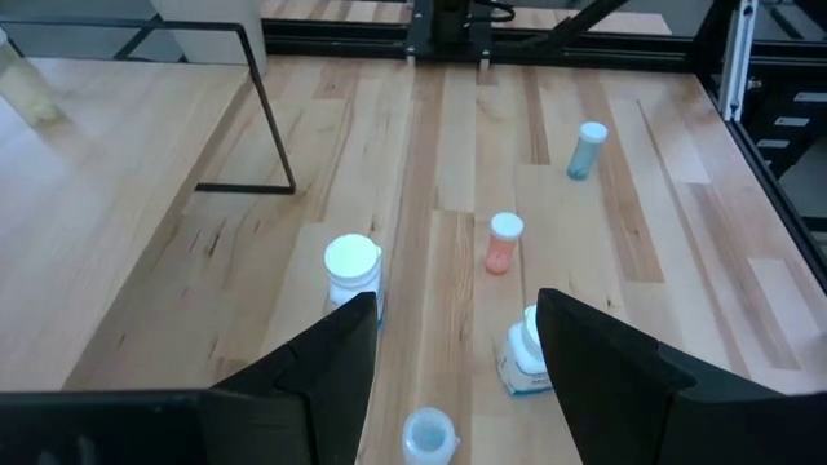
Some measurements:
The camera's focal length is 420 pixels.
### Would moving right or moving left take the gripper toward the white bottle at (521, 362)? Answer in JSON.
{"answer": "right"}

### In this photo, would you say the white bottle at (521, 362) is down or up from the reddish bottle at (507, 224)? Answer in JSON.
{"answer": "down"}

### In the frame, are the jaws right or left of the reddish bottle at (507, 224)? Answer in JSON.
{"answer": "left"}

